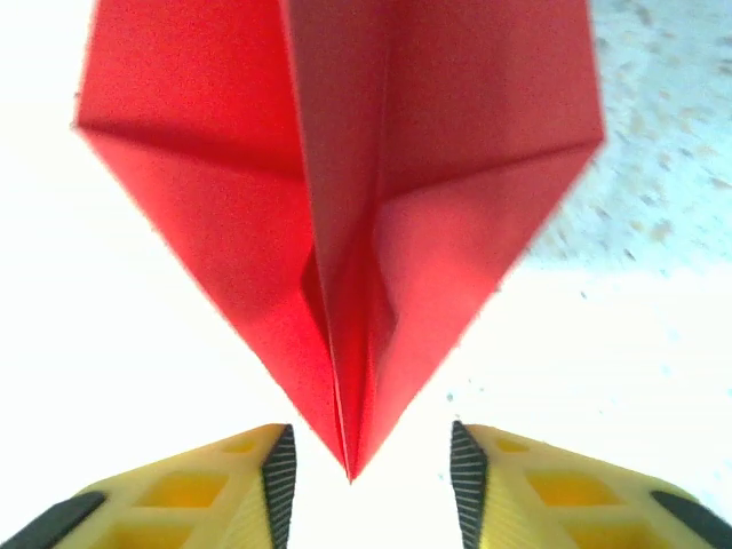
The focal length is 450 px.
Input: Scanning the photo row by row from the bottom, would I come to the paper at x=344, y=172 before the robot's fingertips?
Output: No
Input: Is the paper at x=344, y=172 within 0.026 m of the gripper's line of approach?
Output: No
